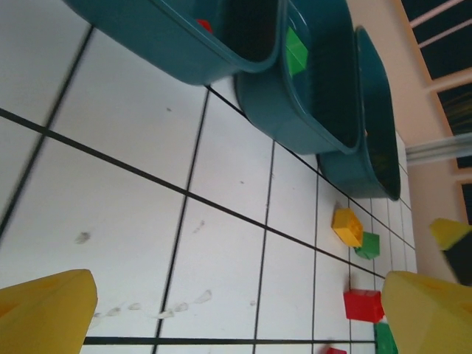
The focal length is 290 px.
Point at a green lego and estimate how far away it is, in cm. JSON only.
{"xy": [369, 250], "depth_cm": 42.7}
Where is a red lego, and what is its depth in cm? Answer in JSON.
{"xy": [363, 304], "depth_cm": 36.9}
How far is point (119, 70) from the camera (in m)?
0.20
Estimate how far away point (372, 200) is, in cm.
53.1
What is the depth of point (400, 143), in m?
0.78
